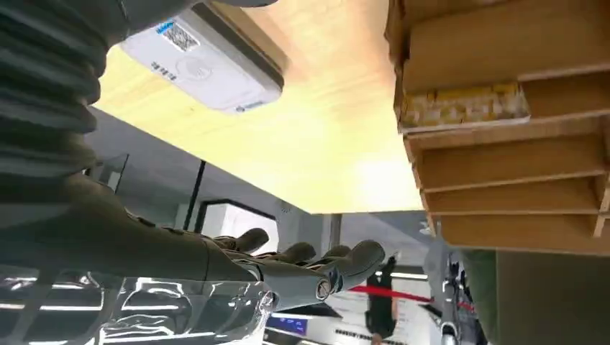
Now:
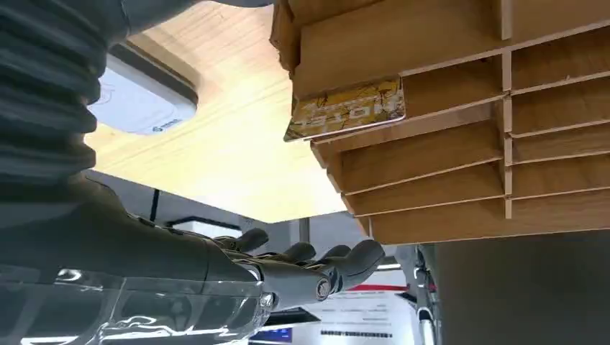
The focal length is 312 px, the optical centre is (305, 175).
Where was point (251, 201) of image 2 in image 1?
[301, 189]
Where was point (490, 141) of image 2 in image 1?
[595, 155]
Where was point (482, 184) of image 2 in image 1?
[574, 198]
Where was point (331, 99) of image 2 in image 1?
[442, 95]
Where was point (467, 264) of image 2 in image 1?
[533, 279]
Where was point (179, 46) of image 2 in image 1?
[279, 32]
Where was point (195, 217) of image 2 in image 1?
[229, 200]
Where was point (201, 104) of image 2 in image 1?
[286, 89]
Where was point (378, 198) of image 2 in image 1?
[455, 198]
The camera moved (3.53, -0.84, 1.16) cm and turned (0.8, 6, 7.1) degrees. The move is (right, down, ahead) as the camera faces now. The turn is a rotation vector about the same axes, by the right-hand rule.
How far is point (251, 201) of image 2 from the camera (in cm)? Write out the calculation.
Match in image 1: (301, 189)
Lens distortion: small
Corrected for the turn = (301, 189) rotated by (-0.8, -6, -7.1) degrees = (270, 196)
Parallax in x = 270 − 251 = 19 px
Pixels from centre = 270 − 305 = -35 px
Depth = (focal length × move right − pixels from centre × move ahead) / parallax = (312 × 3.53 − (-35) × 1.16) / 19 = (1101.36 − (-40.6)) / 19 = 1141.96 / 19 = 60.1 cm
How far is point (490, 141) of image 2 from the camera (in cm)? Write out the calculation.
Match in image 1: (595, 155)
Lens distortion: small
Corrected for the turn = (595, 155) rotated by (-0.8, -6, -7.1) degrees = (535, 130)
Parallax in x = 535 − 490 = 45 px
Pixels from centre = 535 − 305 = 230 px
Depth = (focal length × move right − pixels from centre × move ahead) / parallax = (312 × 3.53 − 230 × 1.16) / 45 = (1101.36 − 266.8) / 45 = 834.56 / 45 = 18.5 cm
